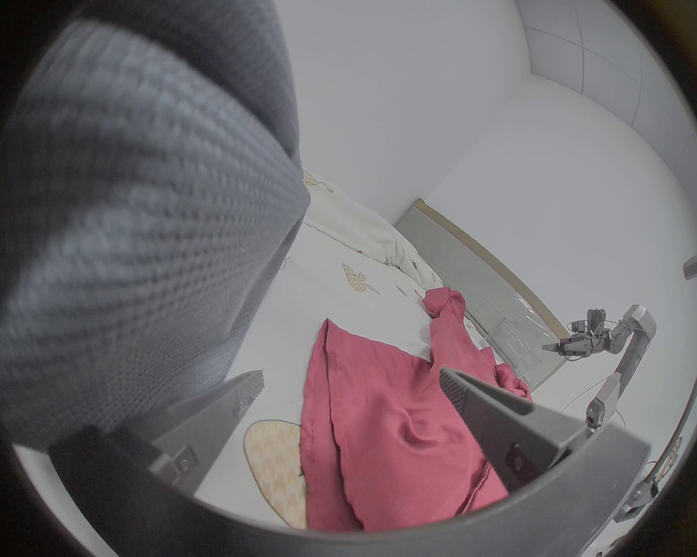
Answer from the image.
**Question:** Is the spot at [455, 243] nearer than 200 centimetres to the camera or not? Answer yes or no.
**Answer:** yes

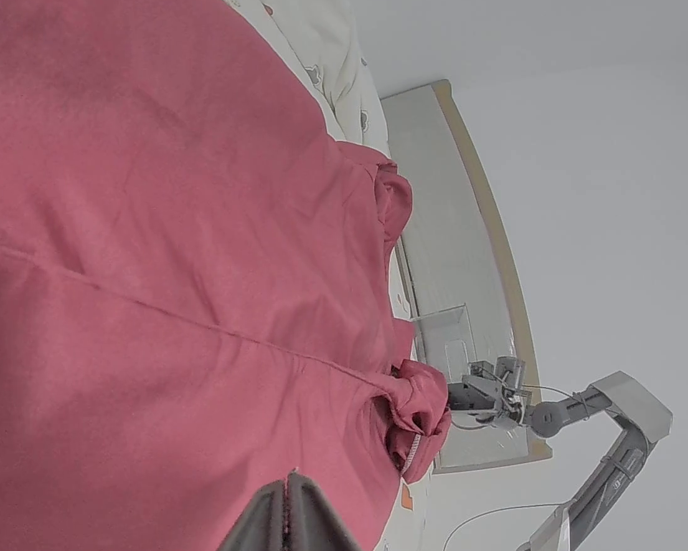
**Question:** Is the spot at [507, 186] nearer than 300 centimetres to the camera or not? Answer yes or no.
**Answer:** yes

